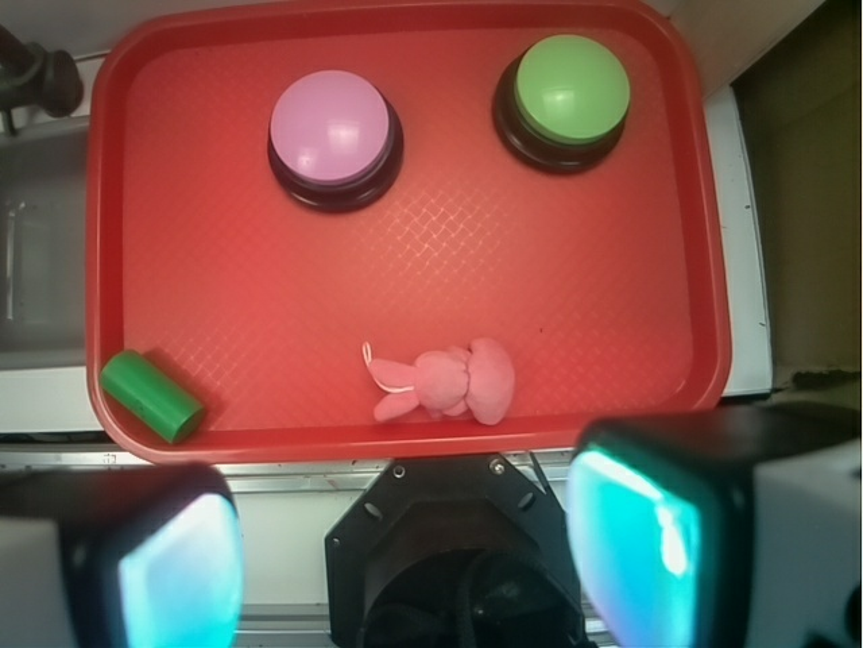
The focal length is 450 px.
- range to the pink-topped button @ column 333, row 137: 0.252 m.
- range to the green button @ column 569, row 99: 0.252 m.
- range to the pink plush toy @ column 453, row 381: 0.249 m.
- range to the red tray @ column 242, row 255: 0.287 m.
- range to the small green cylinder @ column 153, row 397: 0.257 m.
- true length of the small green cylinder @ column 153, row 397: 0.066 m.
